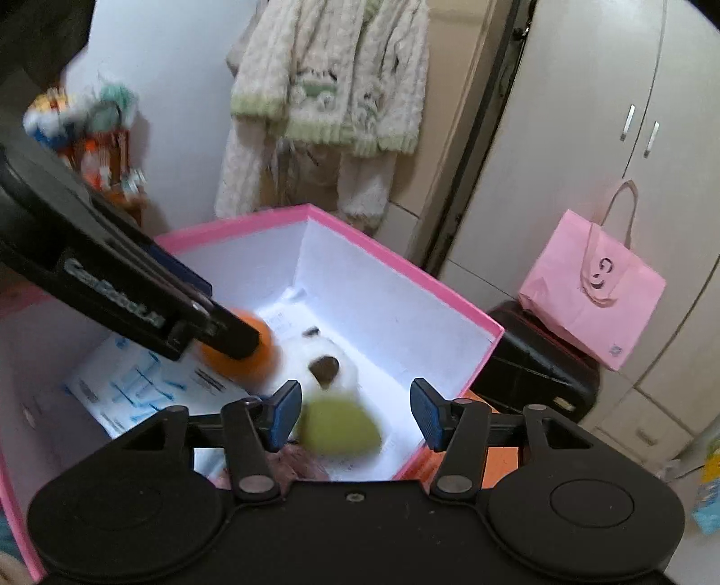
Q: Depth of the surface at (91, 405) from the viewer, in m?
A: around 0.143 m
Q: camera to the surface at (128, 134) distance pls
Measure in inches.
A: around 33.0 in
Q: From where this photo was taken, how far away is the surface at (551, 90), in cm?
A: around 58.8 cm
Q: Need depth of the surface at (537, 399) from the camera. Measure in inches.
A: around 26.2 in
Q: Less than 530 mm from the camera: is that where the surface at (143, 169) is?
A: nope
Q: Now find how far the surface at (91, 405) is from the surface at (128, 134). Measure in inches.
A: around 45.1 in
